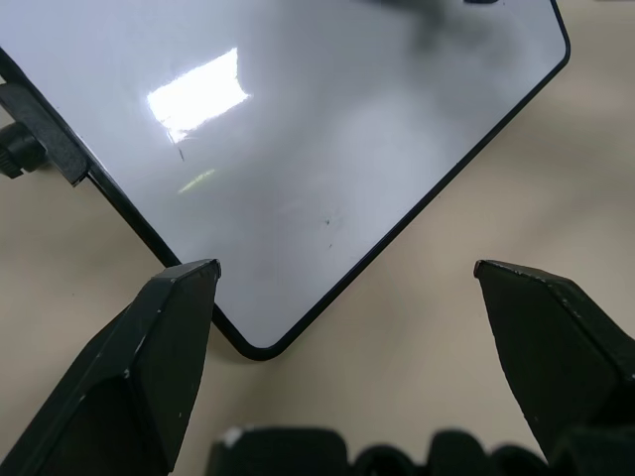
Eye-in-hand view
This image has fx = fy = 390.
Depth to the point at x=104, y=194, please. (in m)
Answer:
0.128m
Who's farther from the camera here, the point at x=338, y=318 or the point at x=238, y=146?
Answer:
The point at x=338, y=318
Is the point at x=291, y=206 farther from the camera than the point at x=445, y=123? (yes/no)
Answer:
No
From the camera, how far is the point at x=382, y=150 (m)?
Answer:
0.180m
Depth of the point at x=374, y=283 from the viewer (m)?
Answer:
0.182m
